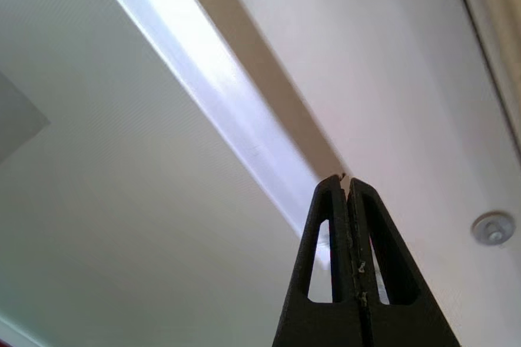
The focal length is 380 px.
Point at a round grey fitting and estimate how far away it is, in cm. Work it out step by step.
Position in the image: (493, 228)
Opposite edges: (471, 228), (515, 228)
Size in pixels = 515 - 471 = 44 px
Physical size ≈ 5.7 cm
Depth = focal length * physical size / size in pixels = 380 * 5.7 / 44 = 49.2 cm
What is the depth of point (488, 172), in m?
0.459
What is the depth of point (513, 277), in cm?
55.0
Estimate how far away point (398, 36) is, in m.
0.385
